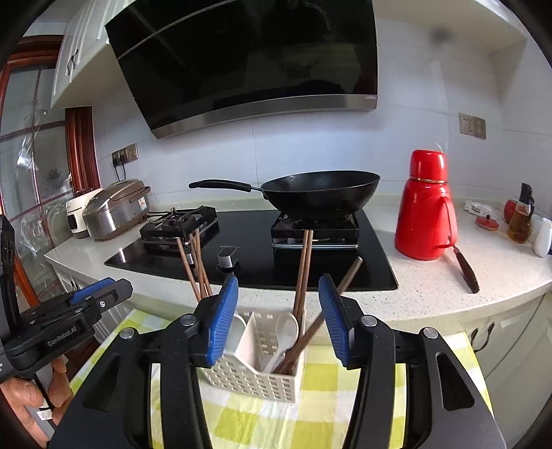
Q1. Where along the depth axis is the spot at 141,74, counting from the camera?
A1. 52.3 cm

Q2. Need depth of the spot at 158,117 from the camera.
A2. 69.3 cm

Q3. Ranking the spot at 109,232 and the spot at 333,88 by distance from the camera, which comes out farther?
A3. the spot at 109,232

Q4. What depth would a depth sensor at the camera report for the spot at 177,184?
A4. 95.1 cm

